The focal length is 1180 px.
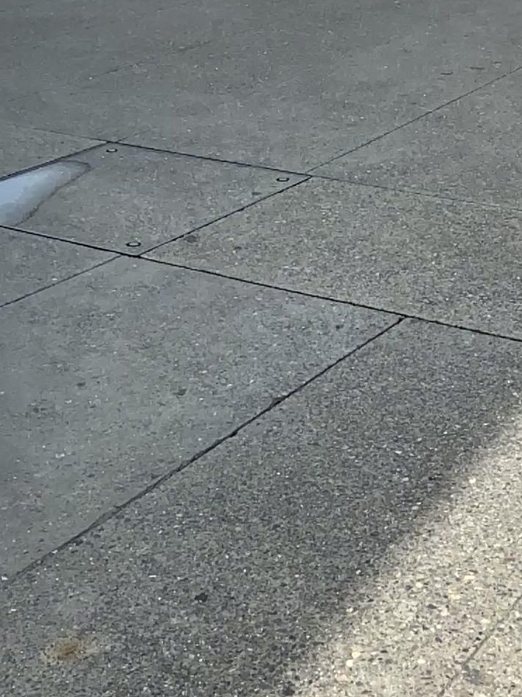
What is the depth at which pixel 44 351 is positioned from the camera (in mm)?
3726

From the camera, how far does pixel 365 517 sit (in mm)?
2747

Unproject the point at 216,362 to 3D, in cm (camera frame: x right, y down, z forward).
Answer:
(-13, 4, 361)

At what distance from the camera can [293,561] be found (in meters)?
2.59

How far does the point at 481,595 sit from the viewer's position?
2434 mm

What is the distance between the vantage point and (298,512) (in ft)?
9.14

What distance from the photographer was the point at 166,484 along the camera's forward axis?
9.66 feet

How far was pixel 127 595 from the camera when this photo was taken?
2.52m

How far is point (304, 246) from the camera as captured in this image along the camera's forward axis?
4541 mm

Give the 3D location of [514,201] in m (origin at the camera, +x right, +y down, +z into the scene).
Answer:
(1.06, -0.61, 4.95)

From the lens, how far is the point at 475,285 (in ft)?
13.5
